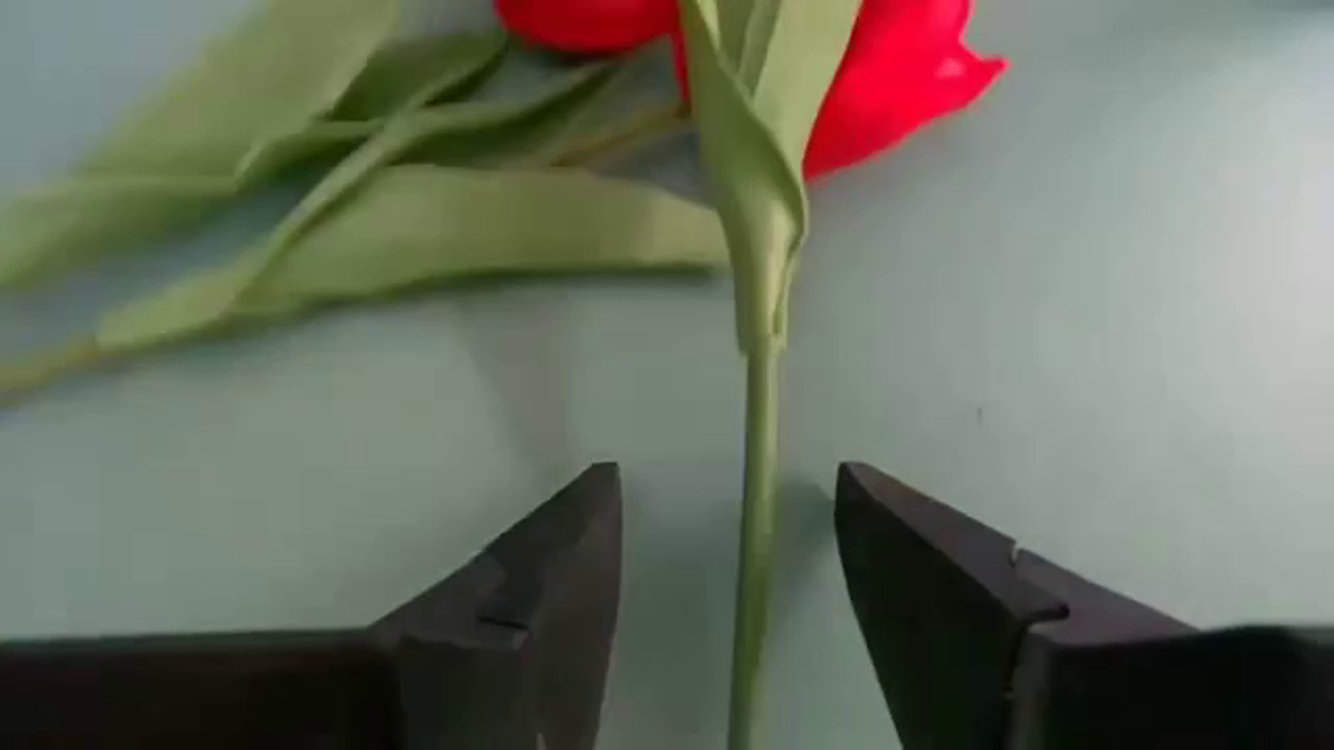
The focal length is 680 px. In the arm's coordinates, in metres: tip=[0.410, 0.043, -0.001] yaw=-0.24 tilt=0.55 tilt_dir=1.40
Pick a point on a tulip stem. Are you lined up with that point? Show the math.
Tulip stem: pixel (753, 519)
Going straight down, the gripper lands at: (746, 490)
Offset right in the picture ≈ 0.001 m
Offset up in the picture ≈ -0.005 m
Picture right, in the arm's axes = (cos(yaw), sin(yaw)) = (cos(-0.24), sin(-0.24)) = (0.971, -0.238)
Picture up, in the arm's axes = (-sin(yaw), cos(yaw)) = (0.238, 0.971)
Move = offset right × picture right + offset up × picture up = 0.001 × (0.971, -0.238) + (-0.005) × (0.238, 0.971) = (0.000, -0.005) m
New position = tip + move = (0.410, 0.043) + (0.000, -0.005) = (0.410, 0.038) m
Distance to move = √(0.000² + (-0.005)²) = 0.005 m
Lined up (within 0.02 m)? 0.005 < 0.02, so yes
